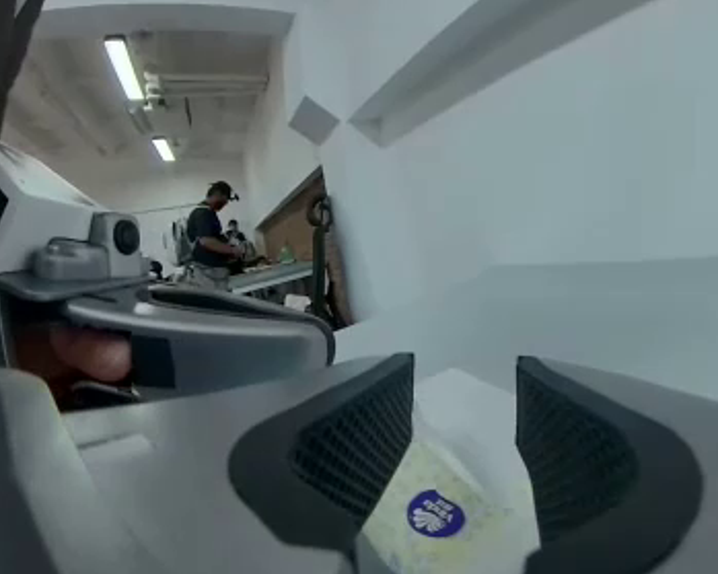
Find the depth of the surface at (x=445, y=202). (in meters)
1.120 m

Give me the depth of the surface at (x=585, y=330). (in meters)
0.392 m

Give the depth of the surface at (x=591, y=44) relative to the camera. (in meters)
0.429 m

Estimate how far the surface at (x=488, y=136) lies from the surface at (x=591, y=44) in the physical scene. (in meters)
0.427 m

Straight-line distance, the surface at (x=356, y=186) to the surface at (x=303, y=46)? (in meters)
0.729 m

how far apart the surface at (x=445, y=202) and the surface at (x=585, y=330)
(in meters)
0.832 m

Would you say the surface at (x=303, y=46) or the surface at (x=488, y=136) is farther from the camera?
The surface at (x=303, y=46)

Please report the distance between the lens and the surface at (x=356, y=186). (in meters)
1.398 m

